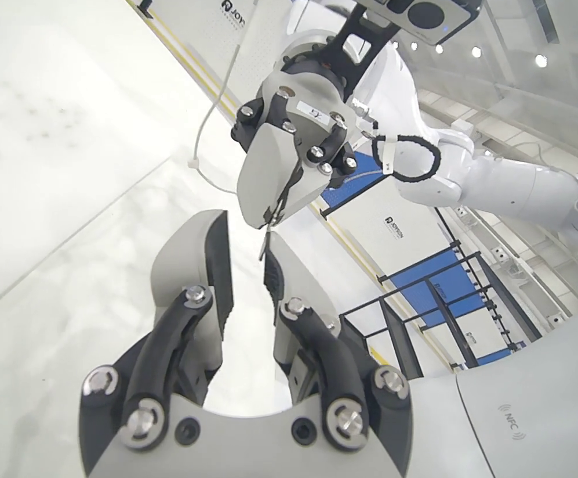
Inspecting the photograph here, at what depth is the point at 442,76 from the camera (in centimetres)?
641.8

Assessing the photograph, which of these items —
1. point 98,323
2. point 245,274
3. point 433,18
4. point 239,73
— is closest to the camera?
point 433,18

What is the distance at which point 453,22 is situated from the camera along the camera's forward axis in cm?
14.2

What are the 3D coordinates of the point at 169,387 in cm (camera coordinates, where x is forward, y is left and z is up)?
(6.5, 3.0, -3.7)

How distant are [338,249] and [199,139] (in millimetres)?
3352

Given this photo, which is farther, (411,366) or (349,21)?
(411,366)

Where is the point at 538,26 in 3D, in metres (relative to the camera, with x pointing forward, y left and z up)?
(5.073, -4.588, 3.863)

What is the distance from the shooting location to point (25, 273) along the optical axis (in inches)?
5.94

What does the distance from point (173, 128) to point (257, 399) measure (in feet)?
1.260

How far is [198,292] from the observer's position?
83 mm

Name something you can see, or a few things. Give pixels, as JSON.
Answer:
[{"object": "key", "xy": [265, 241]}]

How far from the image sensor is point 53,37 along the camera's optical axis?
265mm

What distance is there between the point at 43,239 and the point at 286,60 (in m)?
0.233

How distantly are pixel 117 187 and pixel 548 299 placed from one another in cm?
694.2

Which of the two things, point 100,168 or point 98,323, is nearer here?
point 98,323

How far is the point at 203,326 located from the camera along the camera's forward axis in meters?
0.082

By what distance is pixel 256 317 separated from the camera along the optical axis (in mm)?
361

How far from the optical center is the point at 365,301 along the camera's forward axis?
11.377ft
